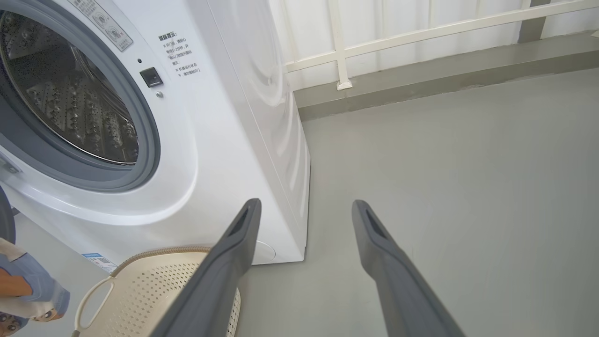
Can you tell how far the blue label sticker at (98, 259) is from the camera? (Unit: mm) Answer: 582
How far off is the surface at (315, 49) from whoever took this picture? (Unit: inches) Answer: 40.6
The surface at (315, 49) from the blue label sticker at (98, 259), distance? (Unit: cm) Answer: 106.5
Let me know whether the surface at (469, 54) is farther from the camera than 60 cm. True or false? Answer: true
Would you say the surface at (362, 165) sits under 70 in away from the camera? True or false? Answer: true
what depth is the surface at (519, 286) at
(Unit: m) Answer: 0.390
